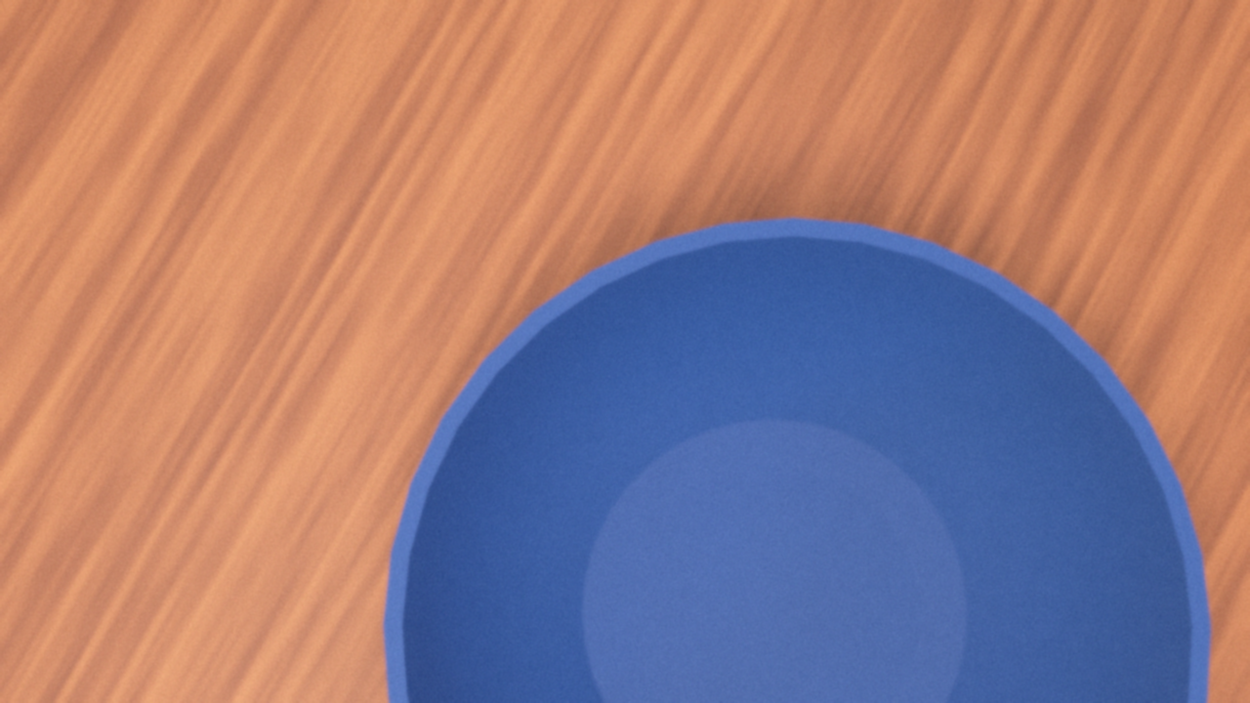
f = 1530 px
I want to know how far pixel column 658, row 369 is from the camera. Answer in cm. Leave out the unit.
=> 27.2
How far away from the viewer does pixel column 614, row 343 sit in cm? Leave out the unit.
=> 26.3
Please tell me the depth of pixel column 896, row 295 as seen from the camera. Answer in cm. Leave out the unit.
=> 26.0
